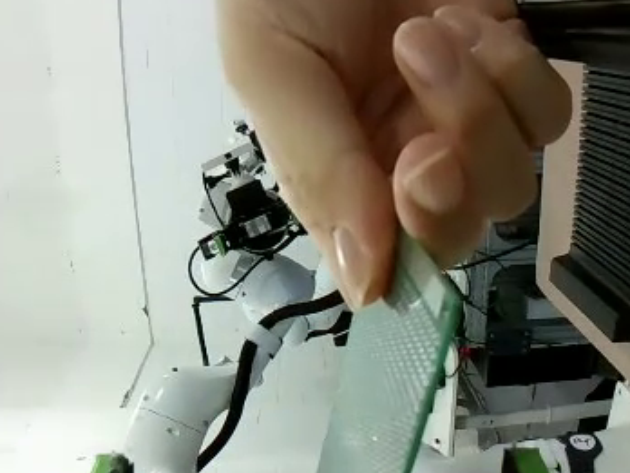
Of the point at (102,410) and the point at (209,388), is the latter farther from the camera?
[1] No
[2] Yes
1
Of the point at (238,401) and the point at (17,227), is the latter farther from the camera?
[1] No
[2] Yes
2
Of the point at (85,218) and the point at (587,441), is the latter farther from the camera?
[1] Yes
[2] No
2
